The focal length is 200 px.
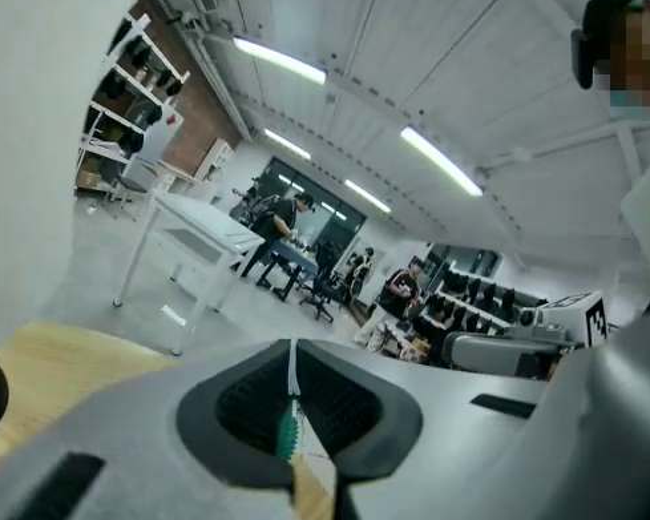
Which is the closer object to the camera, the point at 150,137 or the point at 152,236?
the point at 152,236

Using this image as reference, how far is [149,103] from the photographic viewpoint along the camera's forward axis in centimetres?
155.7

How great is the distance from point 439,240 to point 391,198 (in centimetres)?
174.7

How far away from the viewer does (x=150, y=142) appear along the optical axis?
73.31 inches

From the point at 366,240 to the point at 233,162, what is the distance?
4294 millimetres

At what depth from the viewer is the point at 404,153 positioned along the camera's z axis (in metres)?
2.94

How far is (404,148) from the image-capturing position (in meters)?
2.81

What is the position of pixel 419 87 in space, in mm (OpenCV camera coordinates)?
(1069, -1767, 1632)

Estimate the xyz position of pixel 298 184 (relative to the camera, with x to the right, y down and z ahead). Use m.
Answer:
(-0.665, -1.990, 5.007)

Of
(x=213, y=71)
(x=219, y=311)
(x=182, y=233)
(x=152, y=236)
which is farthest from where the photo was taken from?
(x=213, y=71)

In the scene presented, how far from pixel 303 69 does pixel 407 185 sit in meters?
2.93

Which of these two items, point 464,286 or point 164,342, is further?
point 464,286

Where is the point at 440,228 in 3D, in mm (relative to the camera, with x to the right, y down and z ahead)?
(2891, -745, 4752)

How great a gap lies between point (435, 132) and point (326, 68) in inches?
63.12

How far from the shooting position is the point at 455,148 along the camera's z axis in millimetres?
2186

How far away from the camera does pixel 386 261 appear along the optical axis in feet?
18.19

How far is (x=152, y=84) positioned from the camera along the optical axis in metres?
1.30

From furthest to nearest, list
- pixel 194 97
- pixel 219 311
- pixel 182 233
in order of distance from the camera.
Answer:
1. pixel 194 97
2. pixel 219 311
3. pixel 182 233

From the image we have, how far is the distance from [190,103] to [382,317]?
5249mm

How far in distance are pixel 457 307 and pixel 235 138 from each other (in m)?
6.48

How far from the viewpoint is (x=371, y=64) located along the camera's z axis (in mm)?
1631

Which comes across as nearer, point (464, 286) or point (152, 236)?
point (152, 236)

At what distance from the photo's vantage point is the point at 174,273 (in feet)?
5.14
